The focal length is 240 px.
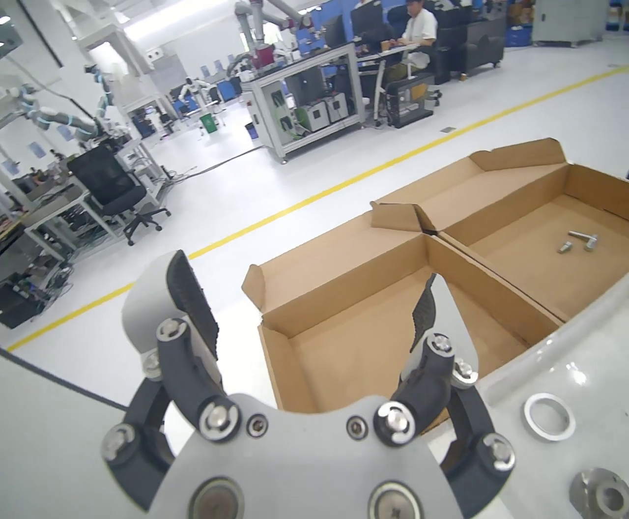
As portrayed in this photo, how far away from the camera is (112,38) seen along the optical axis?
380.7 cm

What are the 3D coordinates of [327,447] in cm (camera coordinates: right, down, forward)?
(0.5, 4.4, 5.5)

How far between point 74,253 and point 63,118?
176.1 cm

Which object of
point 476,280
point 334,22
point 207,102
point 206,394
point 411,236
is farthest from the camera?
point 207,102

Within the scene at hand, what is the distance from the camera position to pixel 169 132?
5555 millimetres

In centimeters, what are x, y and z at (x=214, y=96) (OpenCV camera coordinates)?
(-214.8, -389.7, 533.7)

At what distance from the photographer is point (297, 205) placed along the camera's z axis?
7.149 ft

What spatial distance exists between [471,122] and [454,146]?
0.562m

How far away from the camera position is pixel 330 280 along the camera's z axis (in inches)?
15.45

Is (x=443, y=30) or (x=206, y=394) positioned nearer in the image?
(x=206, y=394)

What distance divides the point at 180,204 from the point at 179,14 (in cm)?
428.1

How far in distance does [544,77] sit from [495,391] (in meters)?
4.651

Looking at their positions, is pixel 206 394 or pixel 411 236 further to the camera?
pixel 411 236

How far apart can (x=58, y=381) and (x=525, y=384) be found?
81.3 centimetres

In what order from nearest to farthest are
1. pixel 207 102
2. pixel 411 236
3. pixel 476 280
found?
pixel 476 280
pixel 411 236
pixel 207 102

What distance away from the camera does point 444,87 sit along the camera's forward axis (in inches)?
131.81

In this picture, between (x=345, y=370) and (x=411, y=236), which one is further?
(x=411, y=236)

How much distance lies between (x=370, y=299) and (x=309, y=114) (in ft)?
10.036

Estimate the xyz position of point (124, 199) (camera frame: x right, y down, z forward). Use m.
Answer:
(-2.050, -0.707, 2.551)

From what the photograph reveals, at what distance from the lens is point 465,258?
0.335 metres

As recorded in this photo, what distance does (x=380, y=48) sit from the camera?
2635mm

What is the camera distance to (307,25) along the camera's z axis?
101.51 inches

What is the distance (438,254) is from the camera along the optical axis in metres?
0.388
